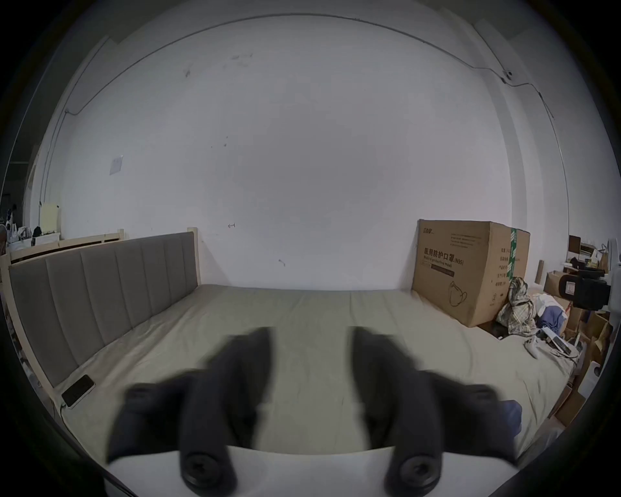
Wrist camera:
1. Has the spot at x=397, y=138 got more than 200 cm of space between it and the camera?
No.
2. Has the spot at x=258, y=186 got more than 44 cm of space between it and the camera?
Yes.
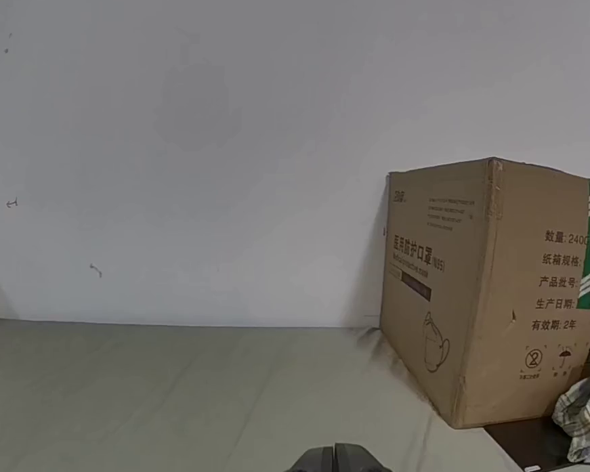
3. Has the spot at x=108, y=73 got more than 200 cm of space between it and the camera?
No.
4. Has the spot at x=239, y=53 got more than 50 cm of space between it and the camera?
Yes.
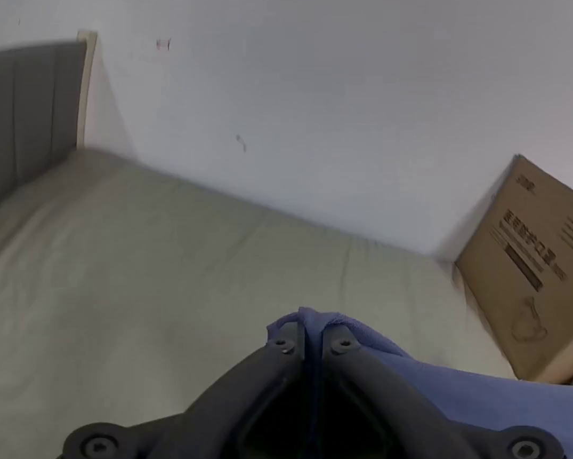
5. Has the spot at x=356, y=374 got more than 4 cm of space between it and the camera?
Yes.
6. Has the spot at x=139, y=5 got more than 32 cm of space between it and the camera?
Yes.
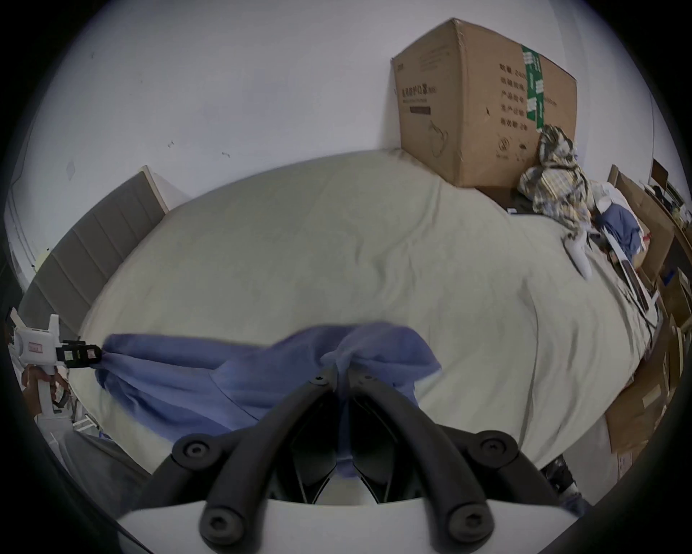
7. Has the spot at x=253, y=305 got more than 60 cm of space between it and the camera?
No.
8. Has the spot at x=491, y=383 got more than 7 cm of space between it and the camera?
Yes.
